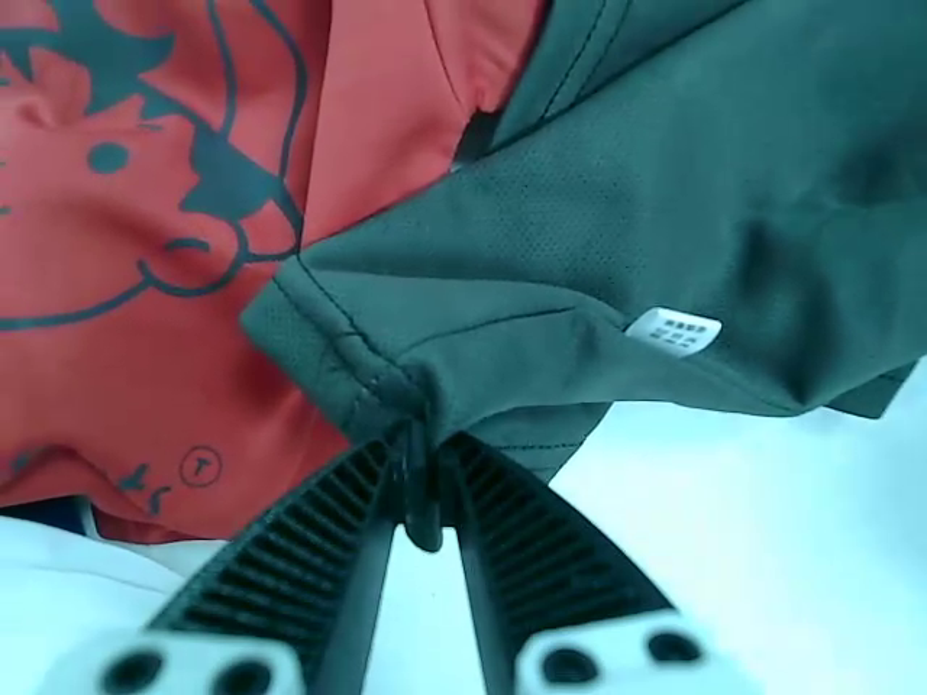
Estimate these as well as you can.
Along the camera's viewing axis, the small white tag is sixteen centimetres out.
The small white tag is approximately one centimetre in width.
